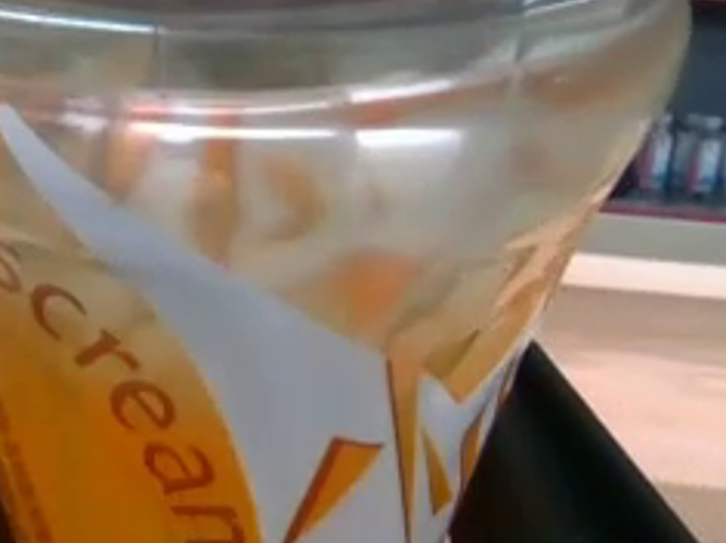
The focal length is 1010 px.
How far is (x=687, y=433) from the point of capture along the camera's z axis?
694mm

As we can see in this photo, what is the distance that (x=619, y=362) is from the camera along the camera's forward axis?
0.68 m

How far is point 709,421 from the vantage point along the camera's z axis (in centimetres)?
69.0

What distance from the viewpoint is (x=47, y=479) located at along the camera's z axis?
0.08 m

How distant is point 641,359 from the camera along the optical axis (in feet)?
2.22

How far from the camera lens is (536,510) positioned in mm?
91
